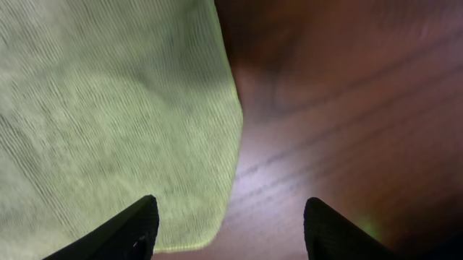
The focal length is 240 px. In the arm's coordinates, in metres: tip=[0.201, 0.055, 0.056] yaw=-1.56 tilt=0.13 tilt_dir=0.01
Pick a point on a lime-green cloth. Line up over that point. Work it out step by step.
Lime-green cloth: pixel (121, 118)
Going straight down, the gripper lands at: (229, 150)
Error right in the image: about -0.072 m
Error up in the image: about 0.023 m
Image right, in the arm's axes = (cos(yaw), sin(yaw)) = (cos(-1.56), sin(-1.56)) = (0.011, -1.000)
Image up, in the arm's axes = (-sin(yaw), cos(yaw)) = (1.000, 0.011)
Move = error right * image right + error up * image up = -0.072 * (0.011, -1.000) + 0.023 * (1.000, 0.011) = (0.022, 0.072) m
Target = tip + move = (0.201, 0.055) + (0.022, 0.072) = (0.223, 0.127) m
Distance to move = sqrt(0.022^2 + 0.072^2) = 0.075 m
Lined up to begin with (within 0.02 m)? 0.075 >= 0.02, so no
